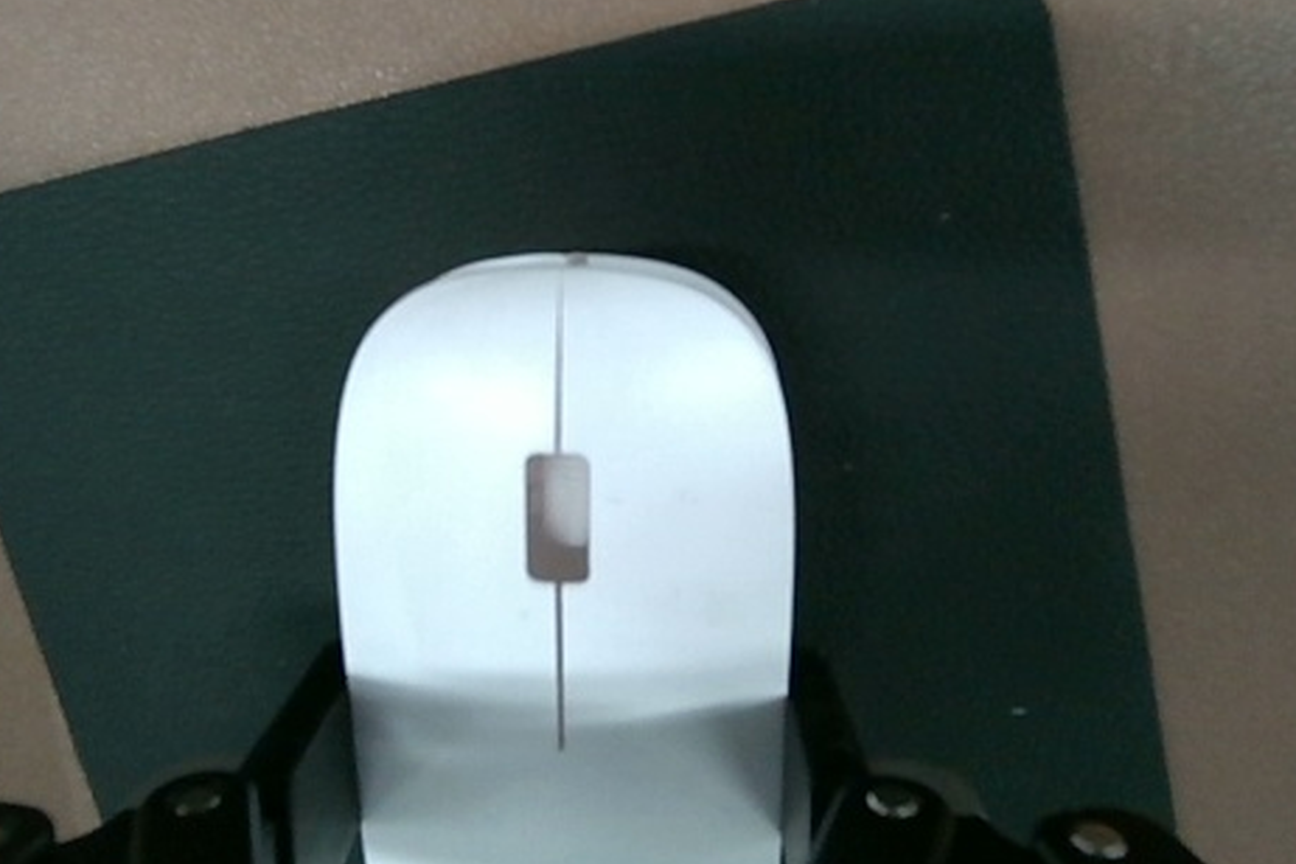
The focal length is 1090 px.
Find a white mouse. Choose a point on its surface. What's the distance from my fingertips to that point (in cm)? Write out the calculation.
Where the fingertips would meet: at (571, 737), depth ≈ 16.4 cm
White mouse: at (565, 467), depth ≈ 12.3 cm
Forward = object depth - fingertip depth = 12.3 - 16.4 = -4.1 cm
Right of the fingertips ≈ 0.2 cm
Down from the fingertips ≈ -4.6 cm
Straight-line distance = sqrt(forward^2 + right^2 + down^2) = sqrt((-4.1)^2 + 0.2^2 + (-4.6)^2) = 6.2 cm
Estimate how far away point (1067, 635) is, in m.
0.157
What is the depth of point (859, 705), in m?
0.160
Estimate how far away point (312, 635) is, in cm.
16.1
